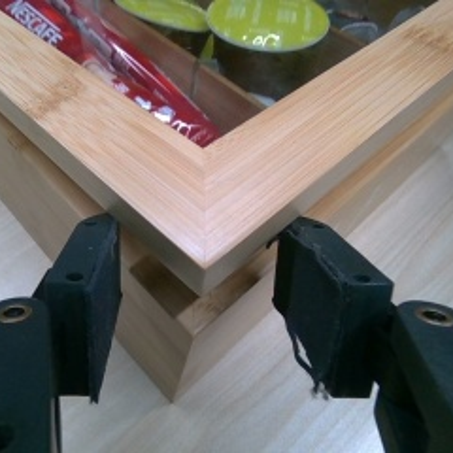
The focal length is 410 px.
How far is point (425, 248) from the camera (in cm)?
20.9
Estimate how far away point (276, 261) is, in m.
0.095
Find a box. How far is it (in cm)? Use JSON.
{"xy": [70, 151], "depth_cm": 8.8}
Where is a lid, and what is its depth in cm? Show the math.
Pixel: (267, 25)
Opposite edges: (210, 26), (327, 26)
Apparent size = 327 - 210 = 117 px
Physical size: about 4.9 cm
Distance = focal length * physical size / apparent size = 410 * 4.9 / 117 = 17.2 cm
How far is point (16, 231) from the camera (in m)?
0.202
